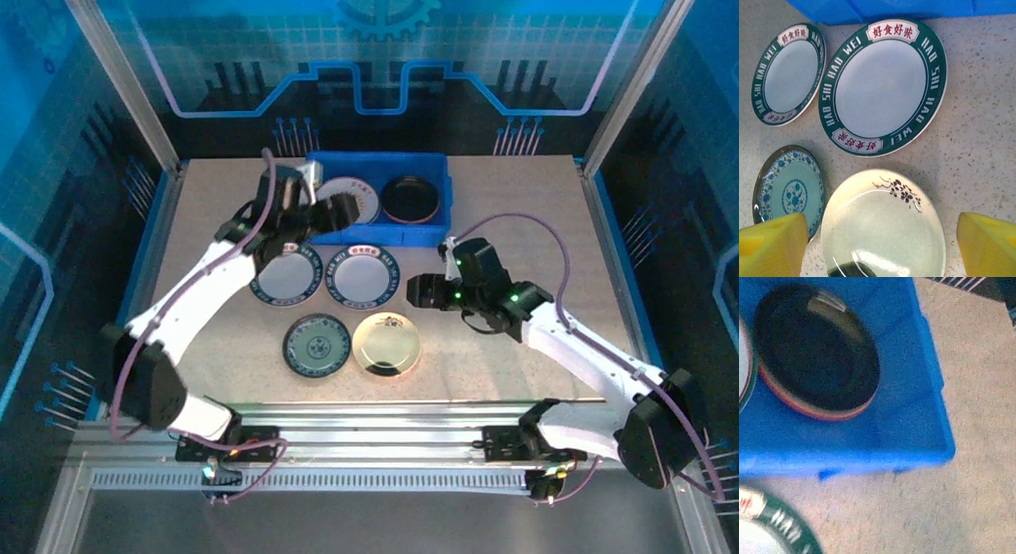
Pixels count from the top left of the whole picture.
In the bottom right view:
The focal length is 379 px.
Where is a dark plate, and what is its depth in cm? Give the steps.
Pixel: (817, 349)
Endpoints: (761, 299), (867, 405)
Size in the image = sqrt((867 - 761)**2 + (405 - 299)**2) = 150 px
Real size ~ 14.9 cm
Distance = focal length * real size / size in the image = 379 * 14.9 / 150 = 37.6 cm
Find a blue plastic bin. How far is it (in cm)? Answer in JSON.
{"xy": [930, 417], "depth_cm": 37.8}
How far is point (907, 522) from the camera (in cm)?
42.9
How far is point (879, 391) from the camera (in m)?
0.439
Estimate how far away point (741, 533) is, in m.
0.316
